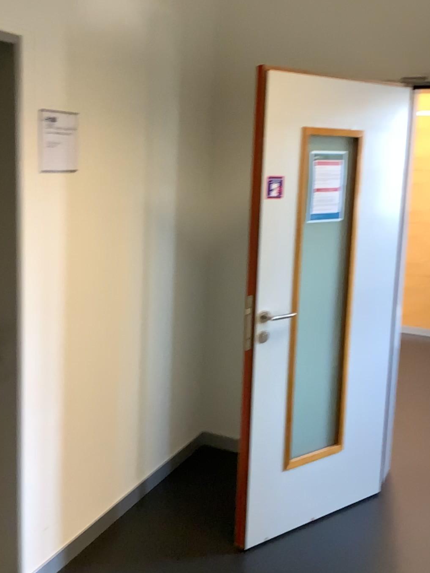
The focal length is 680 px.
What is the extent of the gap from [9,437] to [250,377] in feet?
3.23

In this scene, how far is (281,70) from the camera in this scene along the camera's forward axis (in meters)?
3.04

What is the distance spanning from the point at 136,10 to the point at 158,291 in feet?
4.25

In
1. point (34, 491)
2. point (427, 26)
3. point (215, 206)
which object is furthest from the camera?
point (215, 206)

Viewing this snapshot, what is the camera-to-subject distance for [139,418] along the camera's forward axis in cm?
326

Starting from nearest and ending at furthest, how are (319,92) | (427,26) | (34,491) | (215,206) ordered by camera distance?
(34,491)
(319,92)
(427,26)
(215,206)

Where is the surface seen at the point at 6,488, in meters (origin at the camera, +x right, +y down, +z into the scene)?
(-0.75, 0.73, 2.45)

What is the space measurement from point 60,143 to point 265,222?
33.5 inches

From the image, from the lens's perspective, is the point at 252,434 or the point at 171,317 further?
the point at 171,317

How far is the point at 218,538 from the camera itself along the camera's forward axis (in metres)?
3.00

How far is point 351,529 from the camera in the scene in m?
3.14

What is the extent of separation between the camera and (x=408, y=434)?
4.23 metres

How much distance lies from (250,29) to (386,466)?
7.78 ft

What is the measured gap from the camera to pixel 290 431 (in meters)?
3.08

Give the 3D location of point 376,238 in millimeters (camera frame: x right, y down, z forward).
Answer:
(744, -223, 3131)

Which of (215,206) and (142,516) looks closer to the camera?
(142,516)

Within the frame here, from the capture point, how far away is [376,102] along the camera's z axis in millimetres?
2990

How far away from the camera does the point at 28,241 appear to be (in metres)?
2.34

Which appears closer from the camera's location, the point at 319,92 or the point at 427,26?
the point at 319,92

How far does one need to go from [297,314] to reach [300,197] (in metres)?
0.51

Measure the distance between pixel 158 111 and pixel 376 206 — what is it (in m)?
1.09

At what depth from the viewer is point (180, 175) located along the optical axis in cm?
336

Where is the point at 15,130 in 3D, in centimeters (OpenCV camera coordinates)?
(-67, -52, 222)
